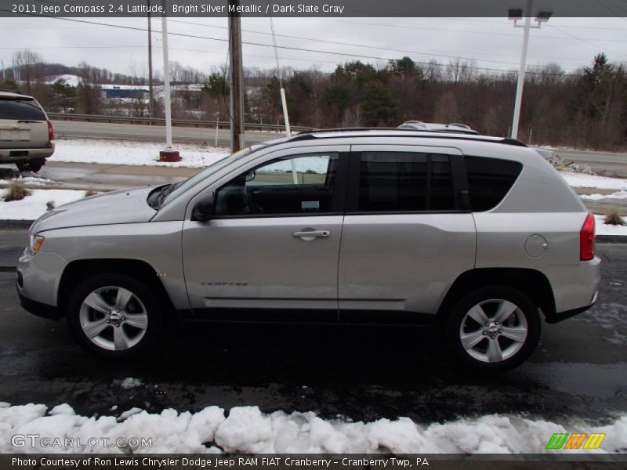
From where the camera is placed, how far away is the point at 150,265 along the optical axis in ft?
11.7

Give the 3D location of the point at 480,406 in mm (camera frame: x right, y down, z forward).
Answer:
(1176, 1204, 3277)

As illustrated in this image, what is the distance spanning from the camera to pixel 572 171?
68.2 feet

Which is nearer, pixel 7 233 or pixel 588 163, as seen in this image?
pixel 7 233

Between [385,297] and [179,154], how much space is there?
14.6 meters

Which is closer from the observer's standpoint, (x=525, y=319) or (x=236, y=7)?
(x=525, y=319)

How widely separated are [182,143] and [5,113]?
12.6m

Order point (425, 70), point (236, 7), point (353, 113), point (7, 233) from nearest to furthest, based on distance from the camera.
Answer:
point (7, 233)
point (236, 7)
point (353, 113)
point (425, 70)

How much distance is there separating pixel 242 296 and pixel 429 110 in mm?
56447

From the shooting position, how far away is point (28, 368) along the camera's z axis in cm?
363

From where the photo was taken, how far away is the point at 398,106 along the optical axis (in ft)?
162

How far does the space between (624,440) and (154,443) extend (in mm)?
2880

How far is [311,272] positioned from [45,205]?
743cm

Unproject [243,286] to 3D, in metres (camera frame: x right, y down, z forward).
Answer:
(-0.54, 0.39, 3.57)

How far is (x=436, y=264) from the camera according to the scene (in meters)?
3.49

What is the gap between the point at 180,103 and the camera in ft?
180

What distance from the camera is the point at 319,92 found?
52.5 metres

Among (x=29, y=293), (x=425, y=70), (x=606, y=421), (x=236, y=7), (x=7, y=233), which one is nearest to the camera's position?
(x=606, y=421)

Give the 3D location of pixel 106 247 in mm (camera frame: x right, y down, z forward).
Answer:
(-1564, 98, 3518)

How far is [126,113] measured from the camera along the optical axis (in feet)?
166

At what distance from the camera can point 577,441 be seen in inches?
115

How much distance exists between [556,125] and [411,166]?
2138 inches

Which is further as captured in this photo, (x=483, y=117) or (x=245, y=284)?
(x=483, y=117)
